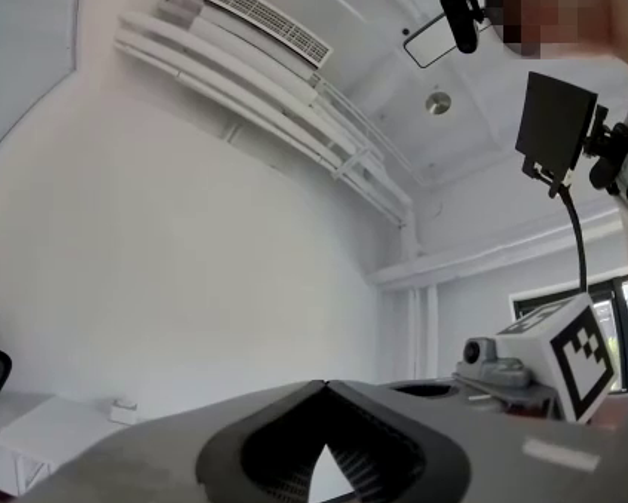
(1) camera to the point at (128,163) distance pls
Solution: 1174 millimetres
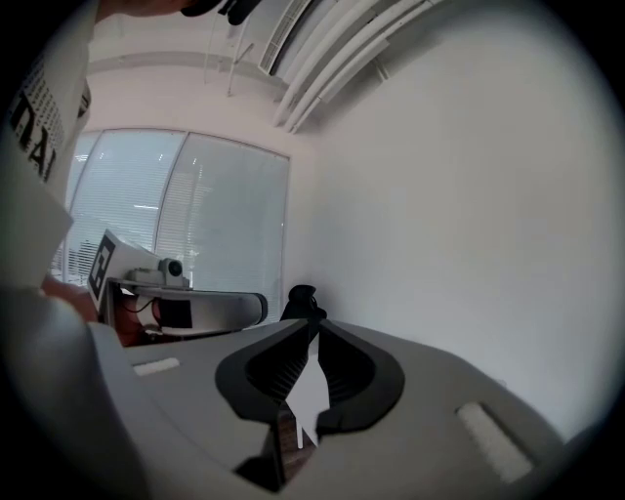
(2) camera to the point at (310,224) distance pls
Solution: 1578 millimetres
